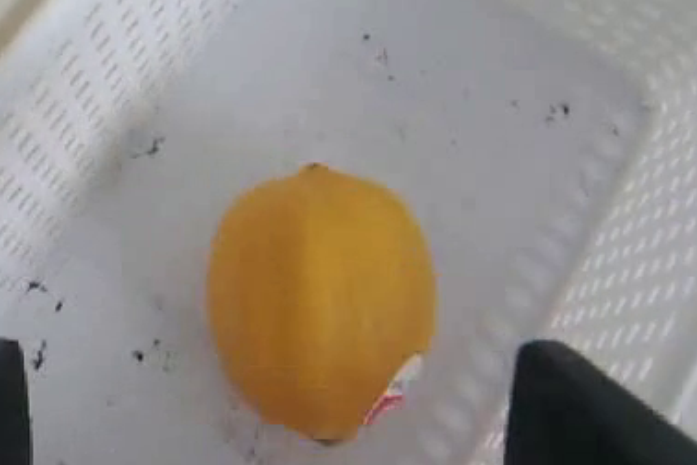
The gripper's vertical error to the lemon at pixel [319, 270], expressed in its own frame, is 2.7 centimeters down.
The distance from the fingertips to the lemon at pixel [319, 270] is 9.5 centimeters.
